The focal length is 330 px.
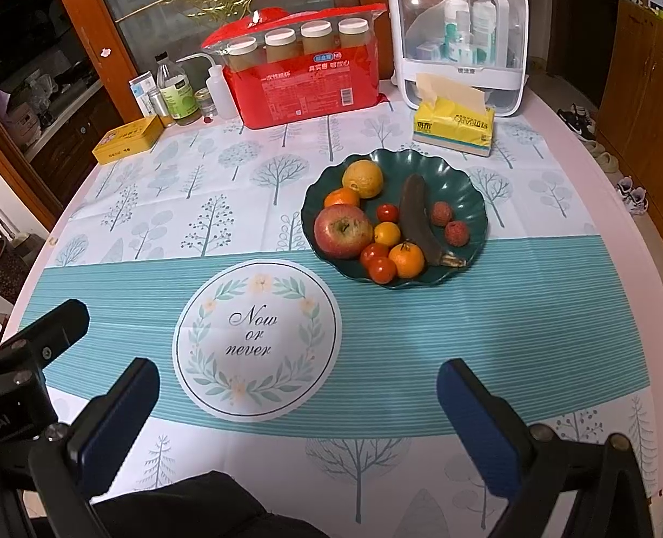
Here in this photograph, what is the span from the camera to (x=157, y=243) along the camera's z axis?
47.5cm

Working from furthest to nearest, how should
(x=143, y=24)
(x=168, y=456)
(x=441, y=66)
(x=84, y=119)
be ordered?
(x=84, y=119)
(x=143, y=24)
(x=441, y=66)
(x=168, y=456)

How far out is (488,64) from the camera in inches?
18.44

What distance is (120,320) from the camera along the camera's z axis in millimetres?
397

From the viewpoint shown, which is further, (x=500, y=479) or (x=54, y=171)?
(x=54, y=171)

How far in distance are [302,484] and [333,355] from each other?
0.458ft

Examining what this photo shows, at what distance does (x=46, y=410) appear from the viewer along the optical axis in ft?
0.233

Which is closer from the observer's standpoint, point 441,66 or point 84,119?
point 441,66

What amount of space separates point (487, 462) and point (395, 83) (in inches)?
30.24

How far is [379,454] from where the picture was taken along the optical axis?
277 millimetres

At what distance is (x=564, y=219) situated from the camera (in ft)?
1.313

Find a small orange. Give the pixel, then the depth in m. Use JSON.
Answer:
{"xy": [406, 260], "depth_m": 0.347}

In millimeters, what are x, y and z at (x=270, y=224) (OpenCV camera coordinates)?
(-87, -63, 464)

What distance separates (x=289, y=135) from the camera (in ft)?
1.957

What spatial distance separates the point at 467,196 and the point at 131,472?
0.548 m

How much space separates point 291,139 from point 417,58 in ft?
0.942

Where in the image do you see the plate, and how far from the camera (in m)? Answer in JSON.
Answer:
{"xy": [470, 195], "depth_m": 0.415}

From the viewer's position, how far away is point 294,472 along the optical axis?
0.899ft

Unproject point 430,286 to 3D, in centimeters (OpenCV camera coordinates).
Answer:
(11.6, 2.1, 37.4)
